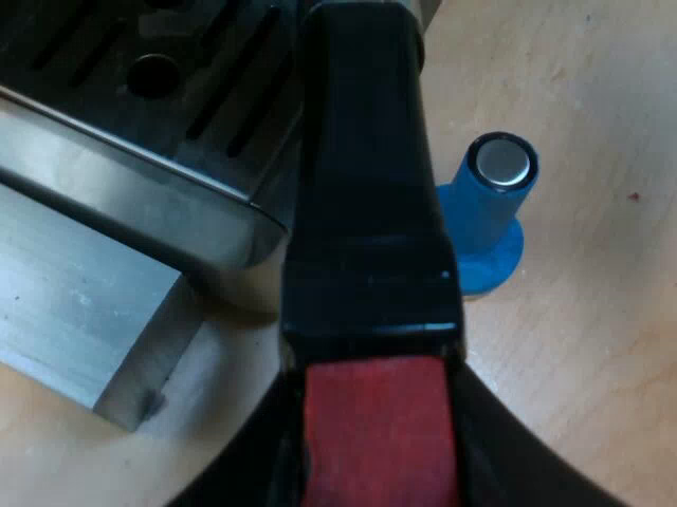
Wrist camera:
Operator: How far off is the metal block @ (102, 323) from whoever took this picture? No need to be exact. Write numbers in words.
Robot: twenty centimetres
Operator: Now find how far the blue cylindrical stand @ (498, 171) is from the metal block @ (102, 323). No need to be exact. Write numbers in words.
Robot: fourteen centimetres
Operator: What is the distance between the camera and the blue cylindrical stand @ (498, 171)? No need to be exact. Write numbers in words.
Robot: twenty-one centimetres
